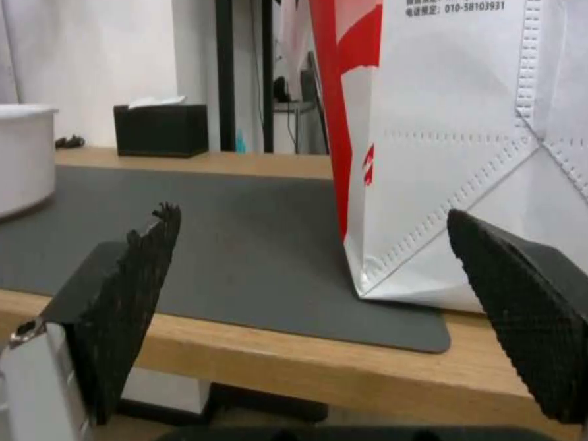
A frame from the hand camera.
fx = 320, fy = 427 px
- in the picture how much farther away the point at 315,192 is than the point at 565,202
Roughly is fine.
- around 12 inches
- How far is the point at 565,202 located from the point at 134,8? Roughly is fine.
- around 39 inches
- Judging from the image, how far is the point at 202,130 from the point at 497,300? Roughly is fine.
- around 33 inches
- Is the camera more than 60 inches away from the point at 202,130? Write 1 for yes and 0 for no.
- 0
